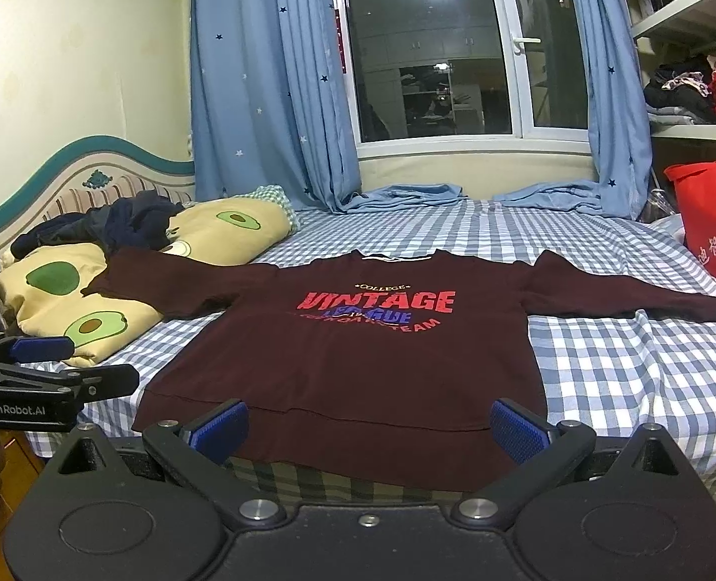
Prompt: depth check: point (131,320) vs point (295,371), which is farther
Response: point (131,320)

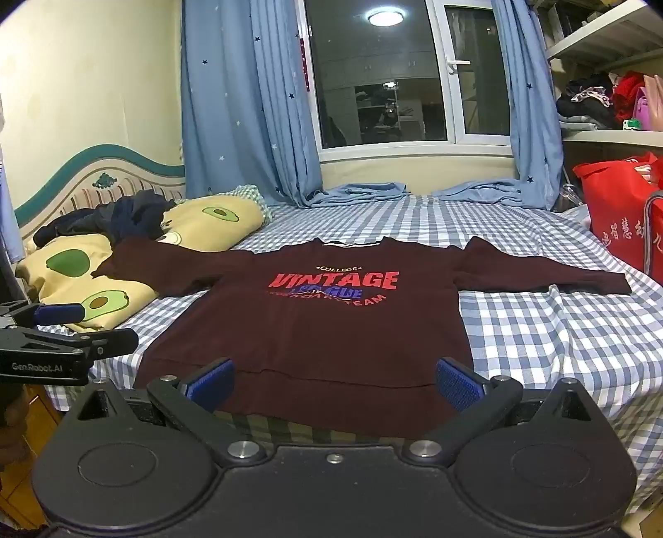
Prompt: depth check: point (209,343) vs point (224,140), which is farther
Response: point (224,140)

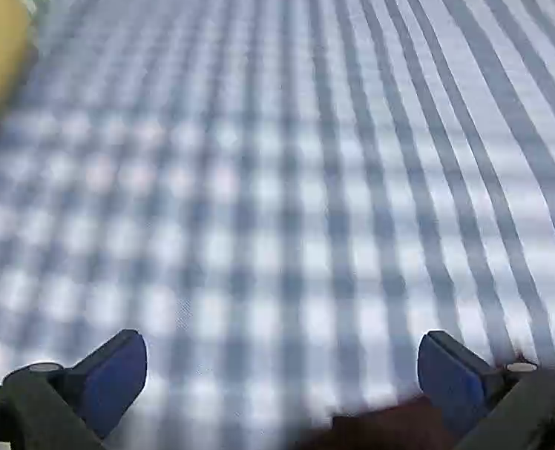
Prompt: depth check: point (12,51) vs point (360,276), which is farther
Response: point (12,51)

